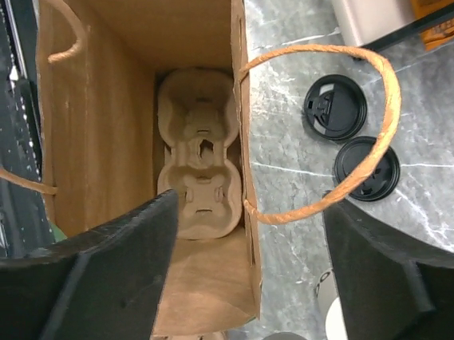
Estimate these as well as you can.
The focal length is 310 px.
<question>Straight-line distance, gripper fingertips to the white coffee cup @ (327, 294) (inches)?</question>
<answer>11.1 in.</answer>
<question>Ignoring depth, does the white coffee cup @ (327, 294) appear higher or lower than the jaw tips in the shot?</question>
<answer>Lower.</answer>
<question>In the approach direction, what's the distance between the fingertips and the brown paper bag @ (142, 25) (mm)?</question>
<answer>170 mm.</answer>
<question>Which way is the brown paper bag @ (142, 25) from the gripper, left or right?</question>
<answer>Left.</answer>
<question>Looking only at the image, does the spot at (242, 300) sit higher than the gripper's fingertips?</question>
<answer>No.</answer>
